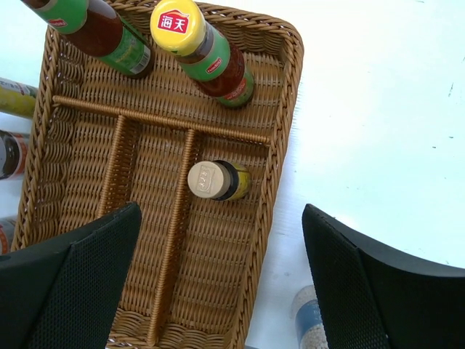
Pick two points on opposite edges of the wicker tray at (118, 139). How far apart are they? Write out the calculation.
Physical span ≈ 29.3 cm
Edges: (29, 155), (276, 194)
Apparent span = √((276 − 29)² + (194 − 155)²) = 250 px
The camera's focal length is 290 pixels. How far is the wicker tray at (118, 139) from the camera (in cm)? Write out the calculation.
Distance from the camera = focal length × physical span ÷ apparent span = 290 × 29.3 ÷ 250 = 34.0 cm
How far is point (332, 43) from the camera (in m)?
0.347
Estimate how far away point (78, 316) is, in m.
0.091
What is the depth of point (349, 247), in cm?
8.8
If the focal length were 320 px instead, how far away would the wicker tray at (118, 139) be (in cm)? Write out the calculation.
Distance from the camera = focal length × physical span ÷ apparent span = 320 × 29.3 ÷ 250 = 37.5 cm
